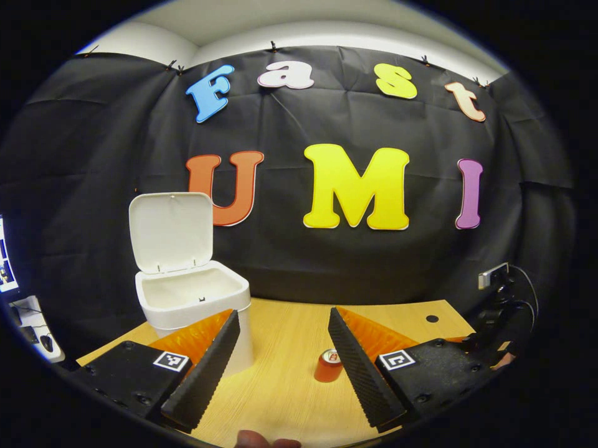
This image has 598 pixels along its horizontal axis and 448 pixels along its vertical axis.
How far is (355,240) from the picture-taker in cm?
59.6

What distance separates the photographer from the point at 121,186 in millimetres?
573

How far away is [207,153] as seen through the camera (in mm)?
652

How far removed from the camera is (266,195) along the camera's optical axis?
0.630m

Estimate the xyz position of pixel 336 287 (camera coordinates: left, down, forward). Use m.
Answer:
(-0.129, 0.248, 0.643)

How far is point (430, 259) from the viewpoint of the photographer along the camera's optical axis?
22.68 inches

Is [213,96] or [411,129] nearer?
[411,129]

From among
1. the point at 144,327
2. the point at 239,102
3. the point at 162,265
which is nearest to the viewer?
the point at 162,265

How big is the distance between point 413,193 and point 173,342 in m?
0.684

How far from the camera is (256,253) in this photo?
649 millimetres

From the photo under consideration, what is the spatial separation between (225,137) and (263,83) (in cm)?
30.9

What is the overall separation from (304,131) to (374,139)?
23.2cm

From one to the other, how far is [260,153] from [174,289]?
21.09 inches

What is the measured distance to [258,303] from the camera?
2.179 ft

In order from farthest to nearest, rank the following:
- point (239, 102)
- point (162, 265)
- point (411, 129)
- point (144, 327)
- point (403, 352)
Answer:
point (239, 102) > point (411, 129) > point (144, 327) > point (162, 265) > point (403, 352)

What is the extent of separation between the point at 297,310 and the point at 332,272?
0.198 meters

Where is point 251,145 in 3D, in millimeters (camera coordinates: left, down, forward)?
(162, -315, 634)

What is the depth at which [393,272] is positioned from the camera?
60.1 centimetres

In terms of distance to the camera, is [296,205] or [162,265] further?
[296,205]

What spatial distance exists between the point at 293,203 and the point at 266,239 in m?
0.160

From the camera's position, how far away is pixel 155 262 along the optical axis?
0.348 m

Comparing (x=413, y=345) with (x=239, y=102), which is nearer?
(x=413, y=345)

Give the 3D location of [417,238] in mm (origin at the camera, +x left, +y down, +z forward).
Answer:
(-390, 52, 569)
